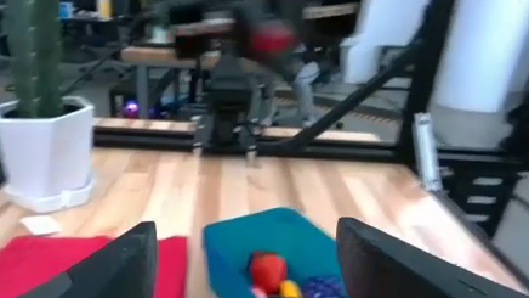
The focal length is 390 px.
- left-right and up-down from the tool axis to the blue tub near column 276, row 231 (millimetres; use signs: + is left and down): (-71, 184)
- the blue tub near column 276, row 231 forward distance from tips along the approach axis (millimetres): 334
